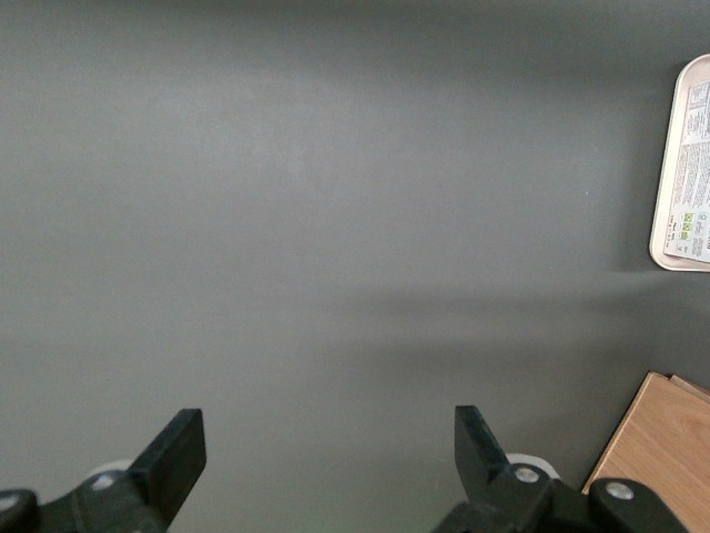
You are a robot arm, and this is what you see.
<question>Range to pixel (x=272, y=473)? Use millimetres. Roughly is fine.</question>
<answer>~635 millimeters</answer>
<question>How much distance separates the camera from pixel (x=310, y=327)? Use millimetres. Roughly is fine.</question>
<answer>~588 millimeters</answer>
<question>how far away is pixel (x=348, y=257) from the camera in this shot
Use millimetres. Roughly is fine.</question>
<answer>~570 millimeters</answer>
